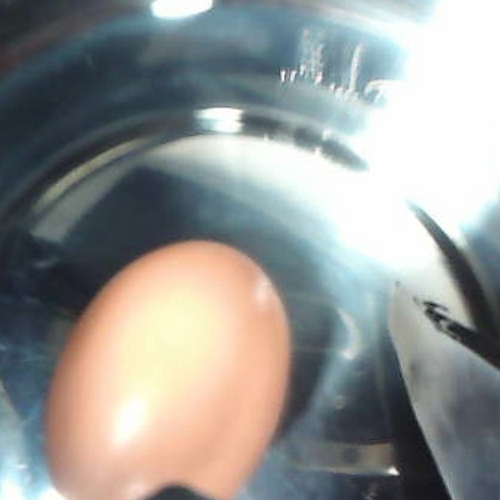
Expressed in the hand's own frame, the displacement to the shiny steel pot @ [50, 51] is 1.1 in left, 1.7 in up and 1.9 in forward.
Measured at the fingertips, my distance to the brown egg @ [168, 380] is 0.8 in.
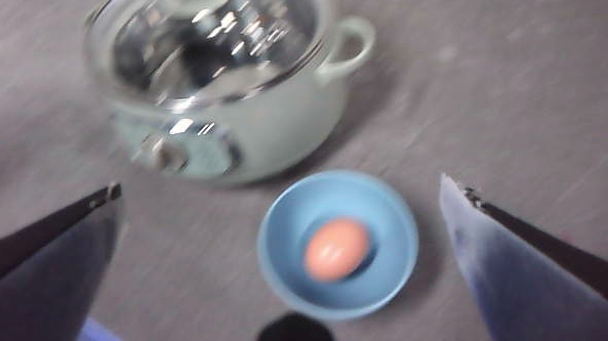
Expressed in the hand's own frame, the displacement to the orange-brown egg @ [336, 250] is 1.6 in right, 6.7 in down and 7.5 in forward.
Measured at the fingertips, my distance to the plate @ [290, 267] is 10.7 in.
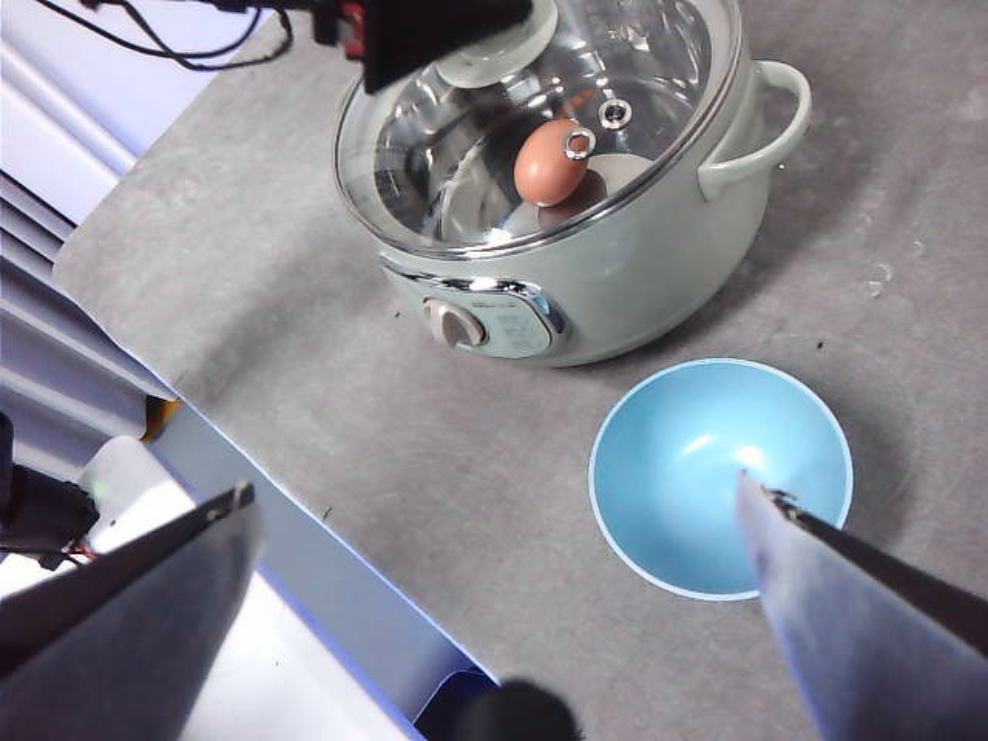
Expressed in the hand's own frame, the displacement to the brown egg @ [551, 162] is 1.1 in right, 1.4 in up and 13.1 in forward.
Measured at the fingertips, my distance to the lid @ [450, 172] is 15.8 in.
